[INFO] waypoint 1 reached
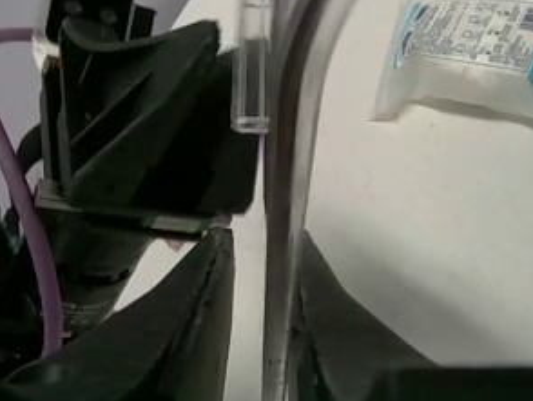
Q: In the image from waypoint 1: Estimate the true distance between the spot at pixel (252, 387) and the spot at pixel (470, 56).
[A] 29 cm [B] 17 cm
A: A
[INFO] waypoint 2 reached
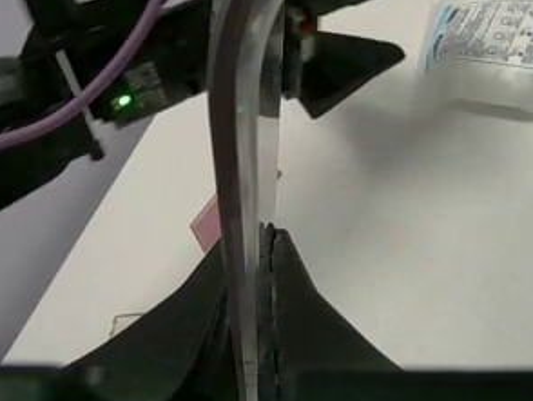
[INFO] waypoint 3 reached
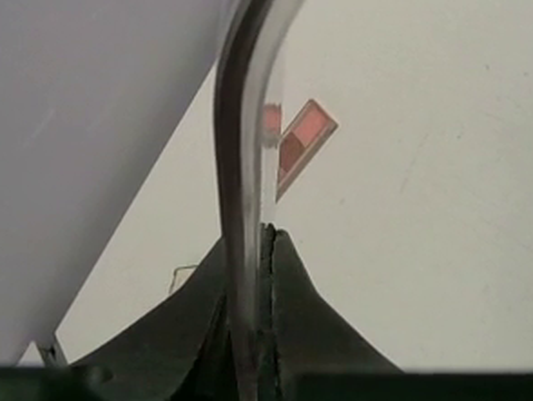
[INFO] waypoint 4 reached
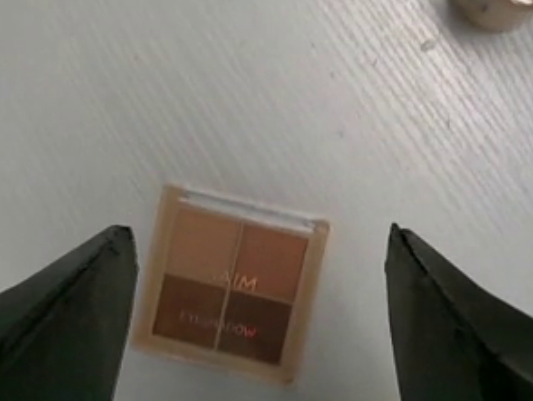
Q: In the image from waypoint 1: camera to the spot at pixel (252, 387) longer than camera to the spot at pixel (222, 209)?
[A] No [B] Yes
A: B
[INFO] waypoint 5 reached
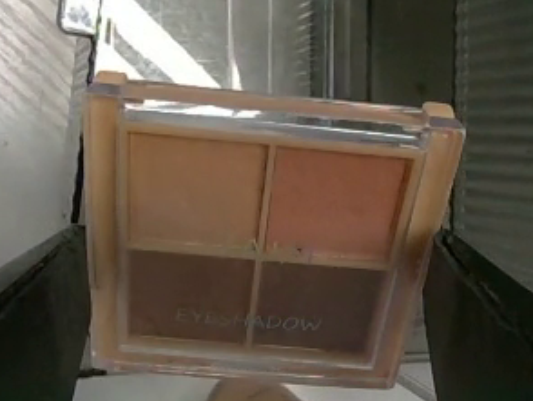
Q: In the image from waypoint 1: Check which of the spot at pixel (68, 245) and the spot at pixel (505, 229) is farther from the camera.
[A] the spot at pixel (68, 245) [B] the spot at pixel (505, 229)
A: B
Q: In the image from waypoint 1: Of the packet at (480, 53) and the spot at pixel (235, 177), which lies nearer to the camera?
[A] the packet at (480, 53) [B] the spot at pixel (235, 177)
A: B
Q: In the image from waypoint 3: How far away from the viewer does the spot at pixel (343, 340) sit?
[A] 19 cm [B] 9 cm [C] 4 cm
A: B
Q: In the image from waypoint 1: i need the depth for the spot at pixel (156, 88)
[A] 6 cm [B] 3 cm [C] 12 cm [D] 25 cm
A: D
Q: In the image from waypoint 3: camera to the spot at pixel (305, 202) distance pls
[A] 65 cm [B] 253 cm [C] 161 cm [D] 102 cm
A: A
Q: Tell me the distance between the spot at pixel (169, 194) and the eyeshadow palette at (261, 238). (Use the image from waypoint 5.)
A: 2 cm
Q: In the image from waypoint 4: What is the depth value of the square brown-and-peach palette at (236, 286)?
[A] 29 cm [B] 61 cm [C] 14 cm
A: A
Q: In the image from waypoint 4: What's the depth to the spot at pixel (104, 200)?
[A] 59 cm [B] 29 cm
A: B
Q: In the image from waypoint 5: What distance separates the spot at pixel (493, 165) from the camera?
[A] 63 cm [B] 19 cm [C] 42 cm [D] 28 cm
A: B
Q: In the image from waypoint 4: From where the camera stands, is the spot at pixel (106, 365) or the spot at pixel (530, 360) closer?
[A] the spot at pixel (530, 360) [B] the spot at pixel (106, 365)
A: A
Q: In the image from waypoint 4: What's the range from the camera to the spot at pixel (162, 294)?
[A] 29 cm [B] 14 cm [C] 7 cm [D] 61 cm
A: A
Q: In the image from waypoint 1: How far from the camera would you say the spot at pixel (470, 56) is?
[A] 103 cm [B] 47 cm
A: B
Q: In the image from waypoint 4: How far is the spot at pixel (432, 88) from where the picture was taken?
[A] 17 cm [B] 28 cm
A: B
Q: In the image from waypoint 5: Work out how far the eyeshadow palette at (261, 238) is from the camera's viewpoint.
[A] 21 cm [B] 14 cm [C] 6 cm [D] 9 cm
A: B
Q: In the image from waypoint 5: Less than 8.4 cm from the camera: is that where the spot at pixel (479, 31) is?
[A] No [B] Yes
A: A
